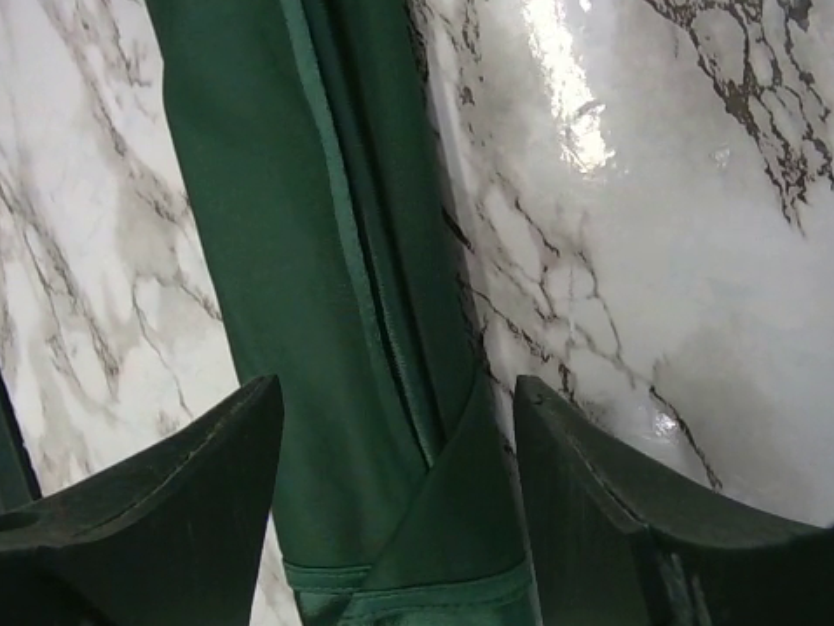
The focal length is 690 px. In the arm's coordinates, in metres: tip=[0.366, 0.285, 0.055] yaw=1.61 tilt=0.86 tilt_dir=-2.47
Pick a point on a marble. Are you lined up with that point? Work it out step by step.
Marble: at (704, 84)
Spot straight below the gripper: (458, 361)
Gap right in the picture ~ 0.052 m
Gap up in the picture ~ 0.064 m
Picture right, in the arm's axes = (cos(yaw), sin(yaw)) = (cos(1.61), sin(1.61)) = (-0.039, 0.999)
Picture up, in the arm's axes = (-sin(yaw), cos(yaw)) = (-0.999, -0.039)
Move = gap right * picture right + gap up * picture up = 0.052 * (-0.039, 0.999) + 0.064 * (-0.999, -0.039) = (-0.066, 0.049) m
New position = tip + move = (0.366, 0.285) + (-0.066, 0.049) = (0.300, 0.334) m
Distance to move = sqrt((-0.066)**2 + 0.049**2) = 0.082 m
Lined up (within 0.02 m)? 0.082 >= 0.02, so no
